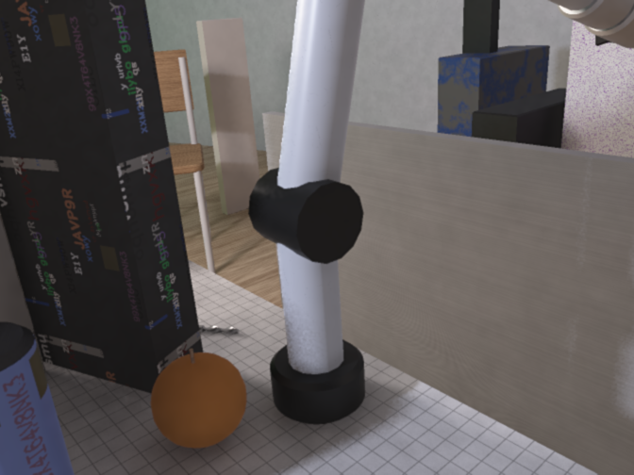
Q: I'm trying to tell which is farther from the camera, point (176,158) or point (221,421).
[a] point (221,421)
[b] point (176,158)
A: [b] point (176,158)
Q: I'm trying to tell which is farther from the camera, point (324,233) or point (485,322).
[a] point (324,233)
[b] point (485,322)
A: [b] point (485,322)
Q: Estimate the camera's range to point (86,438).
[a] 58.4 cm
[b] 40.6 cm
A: [b] 40.6 cm
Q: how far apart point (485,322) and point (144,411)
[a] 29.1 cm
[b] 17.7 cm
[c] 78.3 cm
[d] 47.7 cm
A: [d] 47.7 cm
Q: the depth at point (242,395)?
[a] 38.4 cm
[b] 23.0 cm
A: [a] 38.4 cm
